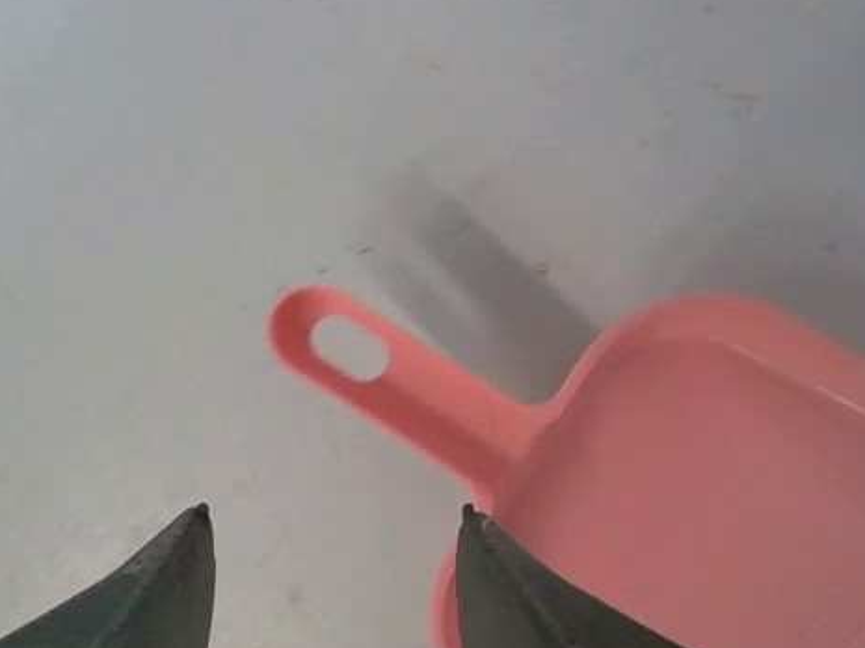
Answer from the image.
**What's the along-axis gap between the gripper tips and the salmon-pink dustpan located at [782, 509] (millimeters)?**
About 48 millimeters along the axis.

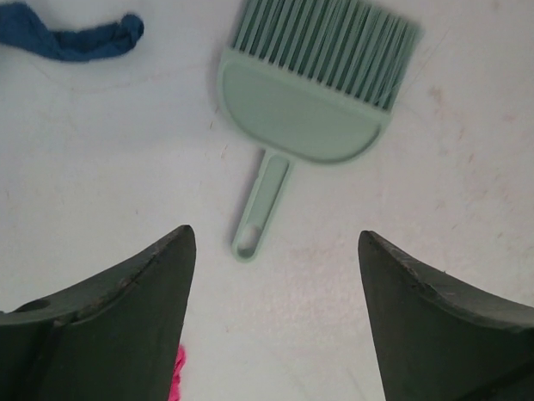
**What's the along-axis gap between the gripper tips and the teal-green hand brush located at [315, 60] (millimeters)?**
About 149 millimeters along the axis.

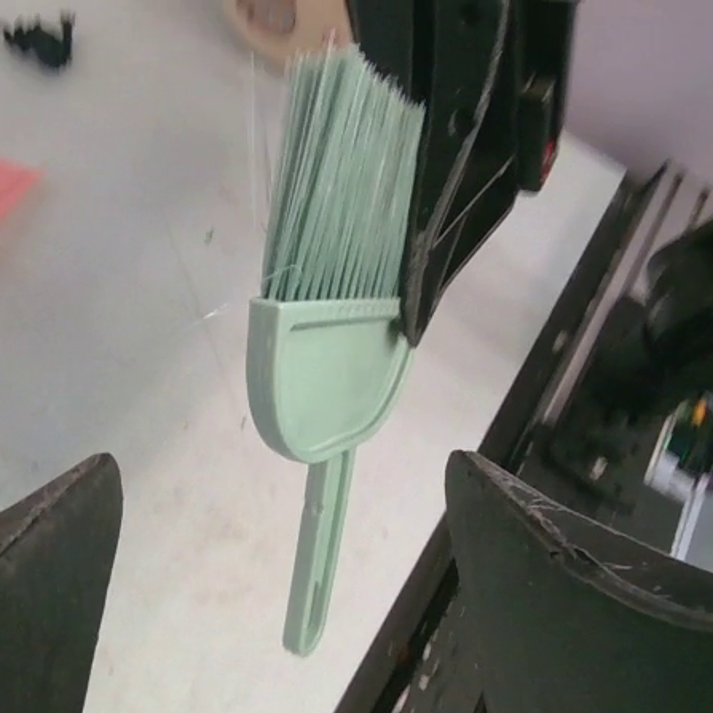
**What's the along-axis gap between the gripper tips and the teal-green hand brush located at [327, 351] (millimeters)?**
About 57 millimeters along the axis.

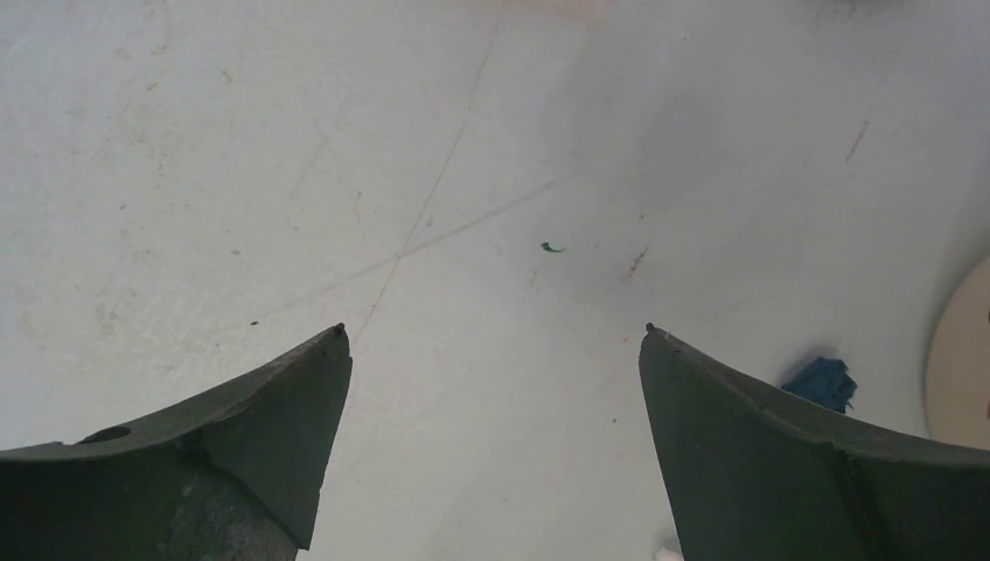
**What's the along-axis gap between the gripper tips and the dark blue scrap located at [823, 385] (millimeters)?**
About 41 millimeters along the axis.

